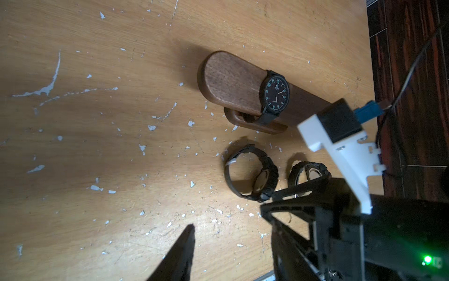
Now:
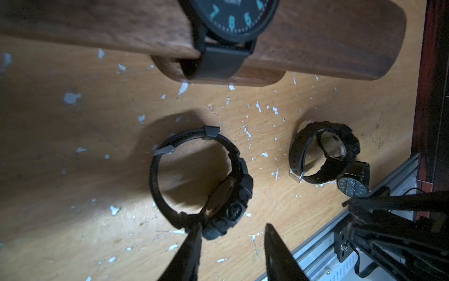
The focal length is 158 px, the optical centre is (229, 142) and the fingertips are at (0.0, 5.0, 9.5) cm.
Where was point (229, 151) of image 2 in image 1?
[261, 157]
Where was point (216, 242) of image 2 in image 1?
[238, 228]
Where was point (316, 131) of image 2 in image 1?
[305, 165]
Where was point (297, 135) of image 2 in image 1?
[293, 167]
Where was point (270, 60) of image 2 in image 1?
[282, 120]
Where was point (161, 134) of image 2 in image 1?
[221, 148]
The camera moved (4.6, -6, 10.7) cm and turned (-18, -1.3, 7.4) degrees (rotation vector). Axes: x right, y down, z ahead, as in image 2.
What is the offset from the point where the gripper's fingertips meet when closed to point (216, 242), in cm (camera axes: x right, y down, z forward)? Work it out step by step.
In image 1: (238, 228)
Lens distortion: small
Without the rotation = (238, 228) rotated by (18, 1.3, -7.4) degrees = (247, 170)
Shift in y = 170 - 242 = -72 px
Pixels from centre = 170 - 142 = 28 px
Depth = (focal length * move down - pixels from centre * move ahead) / shift = (158 * (-6) - 28 * 10.7) / (-72) = (-948 - 299.6) / (-72) = -1247.6 / (-72) = 17.3 cm
Right of the camera: about -1.4 cm
Down from the camera: about 10.2 cm
From the fingertips = (right, down, depth) - fingertips = (-1.4, 10.2, 17.3) - (0.0, 5.0, 9.5) = (-1.4, 5.2, 7.8) cm
Would closing now pinch that exact spot? no
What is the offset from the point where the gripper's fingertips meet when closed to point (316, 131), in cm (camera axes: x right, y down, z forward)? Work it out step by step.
In image 1: (305, 165)
Lens distortion: small, but non-square pixels can throw off triangulation
Estimated depth: about 18.2 cm
Right of the camera = (x - centre x) * depth / focal length = (316 - 229) * 18.2 / 158 = 10.0 cm
Down from the camera = (y - centre y) * depth / focal length = (131 - 142) * 18.2 / 158 = -1.3 cm
From the fingertips = (right, down, depth) - fingertips = (10.0, -1.3, 18.2) - (0.0, 5.0, 9.5) = (10.0, -6.3, 8.7) cm
Would closing now pinch that exact spot? no
